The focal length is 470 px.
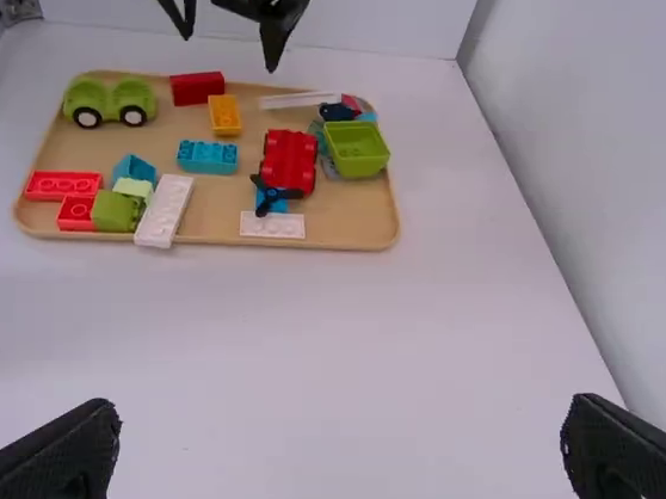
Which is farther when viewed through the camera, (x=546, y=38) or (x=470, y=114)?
(x=470, y=114)

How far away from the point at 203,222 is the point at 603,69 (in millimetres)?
455

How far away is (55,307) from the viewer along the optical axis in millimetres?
400

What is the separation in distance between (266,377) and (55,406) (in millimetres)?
158

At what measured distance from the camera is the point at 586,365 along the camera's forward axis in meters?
0.449

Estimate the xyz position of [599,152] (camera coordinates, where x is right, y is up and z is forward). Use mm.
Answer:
(289, 106, 499)

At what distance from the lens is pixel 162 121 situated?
565mm

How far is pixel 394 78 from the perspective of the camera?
2.364 ft

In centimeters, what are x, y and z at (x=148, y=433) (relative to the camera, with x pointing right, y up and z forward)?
(-13.8, -13.8, 35.0)

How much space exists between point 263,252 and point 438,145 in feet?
0.999

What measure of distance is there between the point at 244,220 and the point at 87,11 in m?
0.440

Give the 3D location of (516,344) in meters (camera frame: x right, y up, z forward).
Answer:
(0.179, -0.093, 0.452)

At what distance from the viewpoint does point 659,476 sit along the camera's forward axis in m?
0.067

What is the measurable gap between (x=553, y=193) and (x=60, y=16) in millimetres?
711

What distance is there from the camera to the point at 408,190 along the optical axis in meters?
0.566

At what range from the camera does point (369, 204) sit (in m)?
0.531

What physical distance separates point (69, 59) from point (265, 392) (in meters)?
0.524

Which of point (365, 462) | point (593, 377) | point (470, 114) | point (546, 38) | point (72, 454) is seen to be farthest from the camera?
point (470, 114)

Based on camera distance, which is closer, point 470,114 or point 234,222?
point 234,222

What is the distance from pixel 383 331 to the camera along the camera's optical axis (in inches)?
17.20

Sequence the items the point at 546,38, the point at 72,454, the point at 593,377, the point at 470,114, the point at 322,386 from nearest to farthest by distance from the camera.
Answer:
the point at 72,454
the point at 322,386
the point at 593,377
the point at 546,38
the point at 470,114

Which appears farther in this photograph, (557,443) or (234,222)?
(234,222)

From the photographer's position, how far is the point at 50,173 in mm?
470
